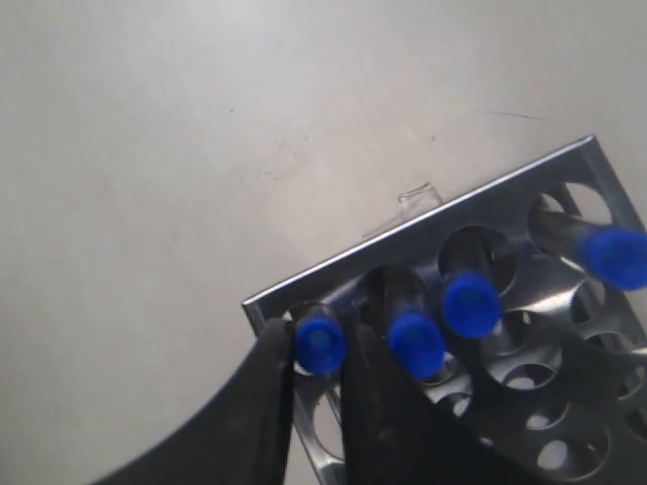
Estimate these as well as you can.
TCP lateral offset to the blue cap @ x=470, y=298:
right by 3.1 centimeters
